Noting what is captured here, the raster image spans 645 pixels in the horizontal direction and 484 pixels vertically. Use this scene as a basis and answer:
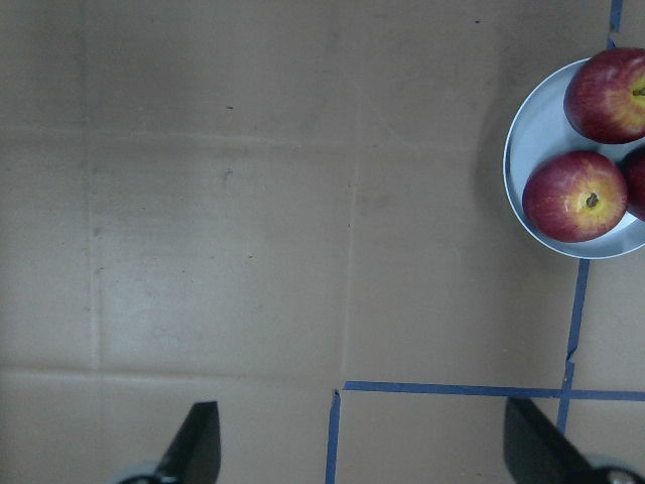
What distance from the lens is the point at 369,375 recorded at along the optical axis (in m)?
0.475

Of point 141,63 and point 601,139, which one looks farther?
point 141,63

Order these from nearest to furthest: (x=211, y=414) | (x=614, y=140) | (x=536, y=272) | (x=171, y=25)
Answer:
(x=211, y=414), (x=614, y=140), (x=171, y=25), (x=536, y=272)

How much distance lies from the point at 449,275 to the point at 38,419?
445 mm

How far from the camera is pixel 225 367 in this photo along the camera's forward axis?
47.2 cm

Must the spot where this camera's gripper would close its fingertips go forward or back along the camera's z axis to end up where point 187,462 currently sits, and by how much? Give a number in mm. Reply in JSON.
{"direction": "back", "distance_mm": 47}

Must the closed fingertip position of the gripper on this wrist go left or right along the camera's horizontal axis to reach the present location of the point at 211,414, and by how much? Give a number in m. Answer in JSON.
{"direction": "left", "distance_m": 0.045}

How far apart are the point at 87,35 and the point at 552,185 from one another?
1.419ft

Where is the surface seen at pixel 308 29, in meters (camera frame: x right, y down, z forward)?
(-0.018, -0.190, 0.424)

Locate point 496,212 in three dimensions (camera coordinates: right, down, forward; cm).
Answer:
(16.3, -2.6, 45.2)

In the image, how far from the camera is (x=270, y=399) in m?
0.478

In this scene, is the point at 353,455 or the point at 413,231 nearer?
the point at 413,231

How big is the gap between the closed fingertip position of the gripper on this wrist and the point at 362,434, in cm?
35.6

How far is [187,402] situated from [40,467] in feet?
0.573

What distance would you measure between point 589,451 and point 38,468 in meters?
0.582

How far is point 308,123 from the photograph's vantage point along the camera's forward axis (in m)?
0.437

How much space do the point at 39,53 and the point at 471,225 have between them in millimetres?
433

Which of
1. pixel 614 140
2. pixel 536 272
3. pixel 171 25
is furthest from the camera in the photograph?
pixel 536 272

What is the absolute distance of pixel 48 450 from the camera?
0.483m

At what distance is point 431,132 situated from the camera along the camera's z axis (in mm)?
440

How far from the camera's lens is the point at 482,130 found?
44.1 cm

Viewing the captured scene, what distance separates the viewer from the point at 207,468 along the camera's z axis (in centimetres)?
13.0

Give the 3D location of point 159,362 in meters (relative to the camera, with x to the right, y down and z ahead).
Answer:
(-0.170, 0.125, 0.469)

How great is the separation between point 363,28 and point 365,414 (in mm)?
378

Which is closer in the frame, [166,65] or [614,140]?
[614,140]

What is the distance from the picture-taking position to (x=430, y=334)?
0.470 meters

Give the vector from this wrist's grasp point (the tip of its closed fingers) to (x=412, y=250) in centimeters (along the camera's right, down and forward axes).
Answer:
(7.2, -4.9, 29.7)
